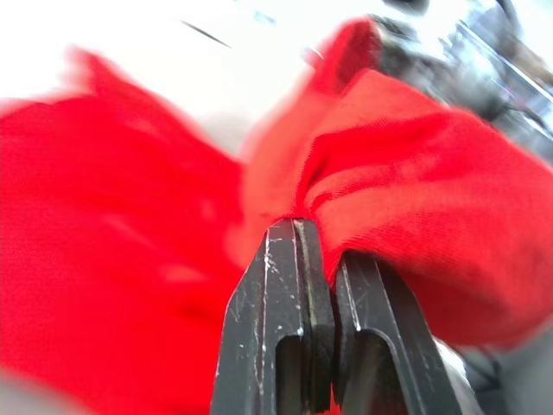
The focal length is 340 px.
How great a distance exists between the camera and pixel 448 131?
80 millimetres

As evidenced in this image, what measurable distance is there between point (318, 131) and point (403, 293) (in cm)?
4.8

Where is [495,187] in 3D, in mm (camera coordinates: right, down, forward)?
(47, -4, 73)

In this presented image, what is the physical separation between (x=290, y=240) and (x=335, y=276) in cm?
1.2

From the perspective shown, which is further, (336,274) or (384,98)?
(384,98)

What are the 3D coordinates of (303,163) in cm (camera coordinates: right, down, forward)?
(0.7, -1.2, 9.3)

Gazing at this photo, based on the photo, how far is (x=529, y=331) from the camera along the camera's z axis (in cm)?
7.5

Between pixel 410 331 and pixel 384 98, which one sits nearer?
pixel 410 331

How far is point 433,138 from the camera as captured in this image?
3.18 inches

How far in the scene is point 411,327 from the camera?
5.8cm

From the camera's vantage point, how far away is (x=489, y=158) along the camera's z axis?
0.077 meters

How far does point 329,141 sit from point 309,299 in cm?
4.5

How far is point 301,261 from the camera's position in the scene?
67 mm

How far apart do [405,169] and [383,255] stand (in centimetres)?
2.4

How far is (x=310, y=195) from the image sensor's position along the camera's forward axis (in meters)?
0.085

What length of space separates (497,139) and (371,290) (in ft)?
0.167

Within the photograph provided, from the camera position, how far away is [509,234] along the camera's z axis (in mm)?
68

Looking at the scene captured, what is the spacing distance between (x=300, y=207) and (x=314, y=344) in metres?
0.037

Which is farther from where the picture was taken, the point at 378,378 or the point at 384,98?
the point at 384,98

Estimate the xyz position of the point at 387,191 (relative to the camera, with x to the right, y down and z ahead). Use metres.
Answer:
(0.024, -0.003, 0.074)

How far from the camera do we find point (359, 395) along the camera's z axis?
0.199 ft
